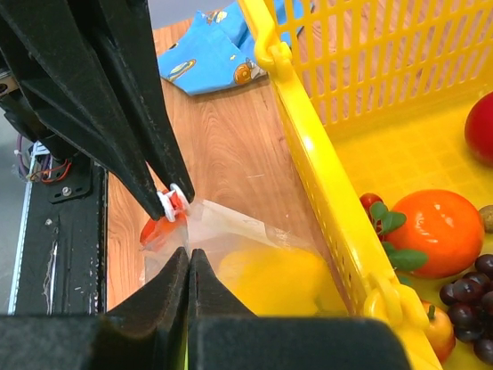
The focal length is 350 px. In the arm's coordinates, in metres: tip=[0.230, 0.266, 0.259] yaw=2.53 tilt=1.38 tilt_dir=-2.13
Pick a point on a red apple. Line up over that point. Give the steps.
Red apple: at (480, 118)
Where the gripper would land: (250, 342)
Offset right in the picture ~ 0.254 m
Offset up in the picture ~ 0.199 m
Picture right, in the arm's axes = (cos(yaw), sin(yaw)) = (cos(2.53), sin(2.53)) = (-0.819, 0.574)
Picture up, in the arm's axes = (-sin(yaw), cos(yaw)) = (-0.574, -0.819)
Move = offset right * picture right + offset up * picture up = 0.254 * (-0.819, 0.574) + 0.199 * (-0.574, -0.819) = (-0.322, -0.017) m
Goal = tip + move = (0.230, 0.266) + (-0.322, -0.017) = (-0.092, 0.249) m
Length of the move = sqrt((-0.322)**2 + (-0.017)**2) = 0.322 m
Lined up before moving (within 0.02 m)? 0.322 >= 0.02, so no
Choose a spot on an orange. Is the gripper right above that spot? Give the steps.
Orange: at (442, 227)
Where the gripper would land: (250, 342)
Offset right in the picture ~ 0.183 m
Offset up in the picture ~ 0.081 m
Picture right, in the arm's axes = (cos(yaw), sin(yaw)) = (cos(2.53), sin(2.53)) = (-0.819, 0.574)
Picture up, in the arm's axes = (-sin(yaw), cos(yaw)) = (-0.574, -0.819)
Move = offset right * picture right + offset up * picture up = 0.183 * (-0.819, 0.574) + 0.081 * (-0.574, -0.819) = (-0.196, 0.039) m
Goal = tip + move = (0.230, 0.266) + (-0.196, 0.039) = (0.034, 0.305) m
Length of the move = sqrt((-0.196)**2 + 0.039**2) = 0.200 m
Lined up (within 0.02 m)? 0.200 >= 0.02, so no
